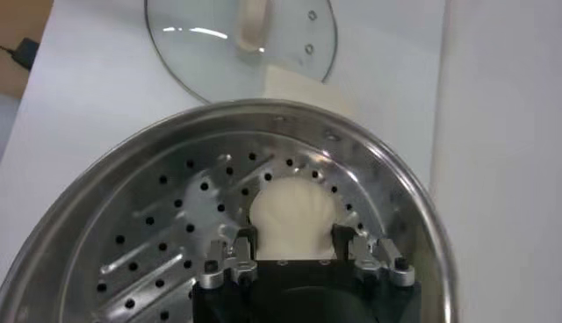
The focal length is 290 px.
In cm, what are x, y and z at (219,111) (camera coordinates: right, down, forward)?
(-4.2, -3.6, 18.9)

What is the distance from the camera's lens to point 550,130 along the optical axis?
463 mm

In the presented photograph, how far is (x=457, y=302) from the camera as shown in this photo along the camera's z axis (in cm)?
22.4

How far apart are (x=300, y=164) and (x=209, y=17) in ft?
0.934

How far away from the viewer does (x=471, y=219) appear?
18.02 inches

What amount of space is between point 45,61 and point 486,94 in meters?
0.624

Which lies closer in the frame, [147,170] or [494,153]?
[147,170]

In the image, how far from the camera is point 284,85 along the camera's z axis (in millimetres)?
433

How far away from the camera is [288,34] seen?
44.7cm

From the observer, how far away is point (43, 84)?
348 mm

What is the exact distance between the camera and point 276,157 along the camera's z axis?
26.5 centimetres

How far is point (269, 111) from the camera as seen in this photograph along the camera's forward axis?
0.664ft

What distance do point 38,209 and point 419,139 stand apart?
0.556 meters

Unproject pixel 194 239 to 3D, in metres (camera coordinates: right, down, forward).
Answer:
(-0.073, 0.059, 0.238)

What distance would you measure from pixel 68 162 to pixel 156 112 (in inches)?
4.67

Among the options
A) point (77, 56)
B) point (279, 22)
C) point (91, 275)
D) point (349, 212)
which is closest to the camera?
point (91, 275)

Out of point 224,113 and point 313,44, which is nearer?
point 224,113

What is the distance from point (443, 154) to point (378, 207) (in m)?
0.298

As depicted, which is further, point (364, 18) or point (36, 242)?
point (364, 18)

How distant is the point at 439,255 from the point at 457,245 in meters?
0.277

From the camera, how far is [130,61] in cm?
37.8

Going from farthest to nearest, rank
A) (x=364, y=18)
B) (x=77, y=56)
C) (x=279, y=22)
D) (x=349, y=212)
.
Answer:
(x=364, y=18) > (x=279, y=22) > (x=77, y=56) > (x=349, y=212)

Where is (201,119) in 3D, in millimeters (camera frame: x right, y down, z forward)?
(-53, -30, 187)
